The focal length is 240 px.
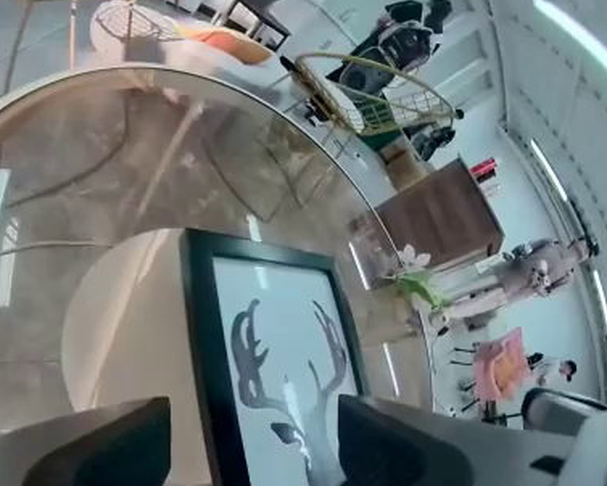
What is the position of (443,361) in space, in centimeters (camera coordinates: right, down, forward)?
(142.7, 110.8, 214.5)

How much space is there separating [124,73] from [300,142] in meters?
0.277

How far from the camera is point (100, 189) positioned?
0.440m

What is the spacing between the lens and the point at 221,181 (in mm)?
407

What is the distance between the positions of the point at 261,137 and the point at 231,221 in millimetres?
172

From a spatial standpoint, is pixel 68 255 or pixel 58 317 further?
pixel 68 255

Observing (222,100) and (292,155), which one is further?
(292,155)

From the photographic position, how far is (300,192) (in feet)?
1.487

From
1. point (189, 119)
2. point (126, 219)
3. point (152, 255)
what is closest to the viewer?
point (189, 119)

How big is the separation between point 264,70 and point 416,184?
96.0 cm

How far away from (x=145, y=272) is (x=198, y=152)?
0.713 ft

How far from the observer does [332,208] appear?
469 mm

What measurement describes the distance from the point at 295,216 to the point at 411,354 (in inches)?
13.24

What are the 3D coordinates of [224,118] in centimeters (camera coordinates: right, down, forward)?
(-10.8, -18.6, 33.0)

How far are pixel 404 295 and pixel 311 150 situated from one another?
301 millimetres

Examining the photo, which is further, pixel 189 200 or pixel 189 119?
pixel 189 200

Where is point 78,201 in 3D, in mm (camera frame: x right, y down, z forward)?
(-512, -116, 422)

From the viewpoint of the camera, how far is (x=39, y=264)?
1.087ft

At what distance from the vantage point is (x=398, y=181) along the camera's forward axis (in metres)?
3.641

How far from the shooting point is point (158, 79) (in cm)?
22.0

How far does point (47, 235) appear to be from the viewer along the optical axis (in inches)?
14.25

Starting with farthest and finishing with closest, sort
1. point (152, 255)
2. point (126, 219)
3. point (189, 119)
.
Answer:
1. point (126, 219)
2. point (152, 255)
3. point (189, 119)

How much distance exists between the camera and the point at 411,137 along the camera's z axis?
4395 millimetres
